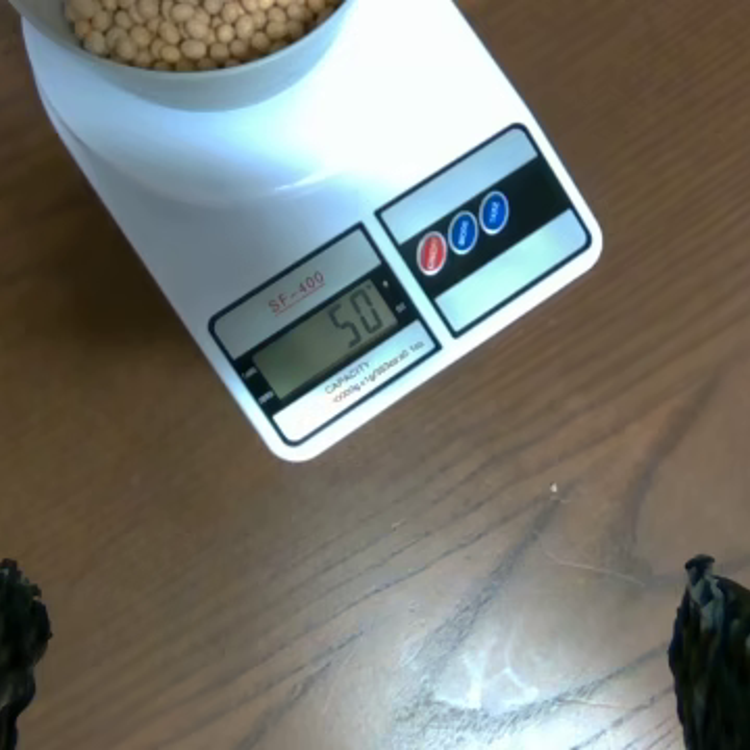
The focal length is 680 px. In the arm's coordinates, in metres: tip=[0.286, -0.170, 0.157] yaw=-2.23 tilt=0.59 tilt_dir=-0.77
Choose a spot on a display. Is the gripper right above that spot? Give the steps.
Display: pixel (355, 319)
Going straight down, the gripper lands at: (326, 519)
Gap right in the image ≈ 0.009 m
Gap up in the image ≈ 0.074 m
Image right, in the arm's axes = (cos(yaw), sin(yaw)) = (cos(-2.23), sin(-2.23)) = (-0.612, -0.790)
Image up, in the arm's axes = (-sin(yaw), cos(yaw)) = (0.790, -0.612)
Move = gap right × image right + gap up × image up = 0.009 × (-0.612, -0.790) + 0.074 × (0.790, -0.612) = (0.053, -0.052) m
Target = tip + move = (0.286, -0.170) + (0.053, -0.052) = (0.339, -0.222) m
Length of the move = √(0.053² + (-0.052)²) = 0.074 m
Lined up (within 0.02 m)? 0.074 ≥ 0.02, so no
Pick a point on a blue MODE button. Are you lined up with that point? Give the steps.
Blue MODE button: pixel (494, 209)
Going straight down, the gripper lands at: (326, 519)
Gap right in the image ≈ 0.060 m
Gap up in the image ≈ 0.116 m
Image right, in the arm's axes = (cos(yaw), sin(yaw)) = (cos(-2.23), sin(-2.23)) = (-0.612, -0.790)
Image up, in the arm's axes = (-sin(yaw), cos(yaw)) = (0.790, -0.612)
Move = gap right × image right + gap up × image up = 0.060 × (-0.612, -0.790) + 0.116 × (0.790, -0.612) = (0.055, -0.118) m
Target = tip + move = (0.286, -0.170) + (0.055, -0.118) = (0.341, -0.288) m
Length of the move = √(0.055² + (-0.118)²) = 0.130 m
Lined up (within 0.02 m)? 0.130 ≥ 0.02, so no
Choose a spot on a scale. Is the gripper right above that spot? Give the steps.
Scale: pixel (355, 219)
Going straight down, the gripper lands at: (326, 519)
Gap right in the image ≈ 0.007 m
Gap up in the image ≈ 0.110 m
Image right, in the arm's axes = (cos(yaw), sin(yaw)) = (cos(-2.23), sin(-2.23)) = (-0.612, -0.790)
Image up, in the arm's axes = (-sin(yaw), cos(yaw)) = (0.790, -0.612)
Move = gap right × image right + gap up × image up = 0.007 × (-0.612, -0.790) + 0.110 × (0.790, -0.612) = (0.083, -0.073) m
Target = tip + move = (0.286, -0.170) + (0.083, -0.073) = (0.369, -0.243) m
Length of the move = √(0.083² + (-0.073)²) = 0.111 m
Lined up (within 0.02 m)? 0.111 ≥ 0.02, so no
